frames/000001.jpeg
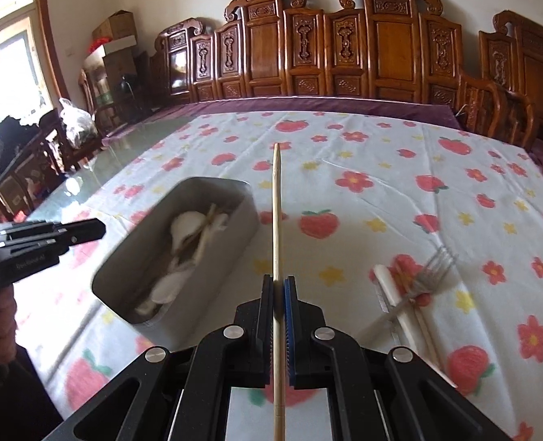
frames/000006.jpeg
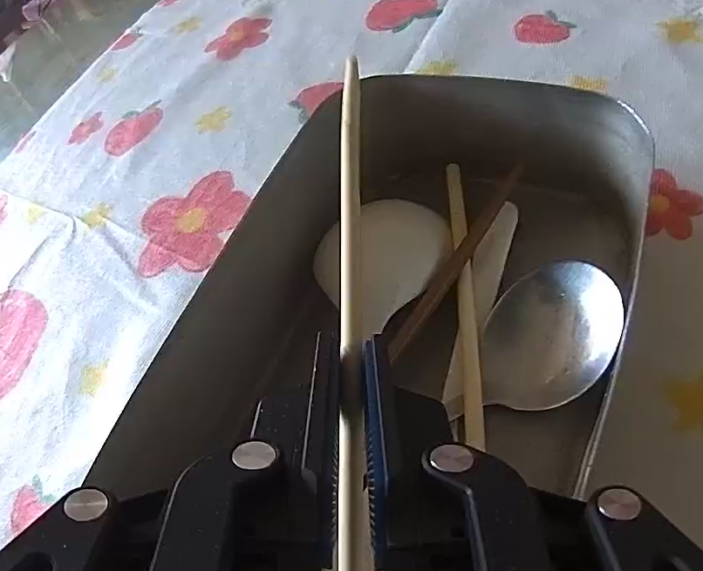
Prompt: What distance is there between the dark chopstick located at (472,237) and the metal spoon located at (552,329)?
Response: 0.047 m

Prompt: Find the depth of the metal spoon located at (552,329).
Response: 0.158 m

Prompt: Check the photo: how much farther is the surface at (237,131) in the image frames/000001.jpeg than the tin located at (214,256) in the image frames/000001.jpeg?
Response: 0.358 m

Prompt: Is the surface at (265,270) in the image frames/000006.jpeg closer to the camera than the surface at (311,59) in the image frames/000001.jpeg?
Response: yes

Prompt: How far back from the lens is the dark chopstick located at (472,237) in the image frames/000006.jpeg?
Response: 0.189 m

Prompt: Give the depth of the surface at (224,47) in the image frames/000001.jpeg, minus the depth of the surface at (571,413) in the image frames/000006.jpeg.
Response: 1.118 m

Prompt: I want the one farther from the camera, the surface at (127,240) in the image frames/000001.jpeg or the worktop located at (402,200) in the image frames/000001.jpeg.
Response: the worktop located at (402,200) in the image frames/000001.jpeg

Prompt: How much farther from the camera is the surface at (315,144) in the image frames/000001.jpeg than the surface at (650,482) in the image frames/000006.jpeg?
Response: 0.337 m

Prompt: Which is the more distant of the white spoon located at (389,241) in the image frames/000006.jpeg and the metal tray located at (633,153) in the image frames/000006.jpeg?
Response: the white spoon

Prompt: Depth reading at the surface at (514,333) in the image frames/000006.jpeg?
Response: 0.169 m

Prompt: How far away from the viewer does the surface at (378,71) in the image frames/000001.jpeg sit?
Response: 0.982 m

